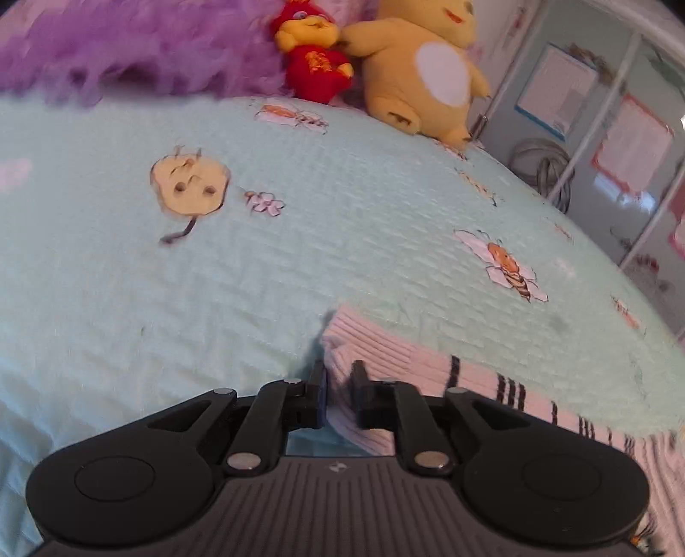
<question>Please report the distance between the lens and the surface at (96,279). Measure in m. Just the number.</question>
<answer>0.149</answer>
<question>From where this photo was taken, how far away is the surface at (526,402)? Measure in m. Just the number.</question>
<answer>0.182</answer>
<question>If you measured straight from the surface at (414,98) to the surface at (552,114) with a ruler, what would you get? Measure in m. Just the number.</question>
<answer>1.566</answer>
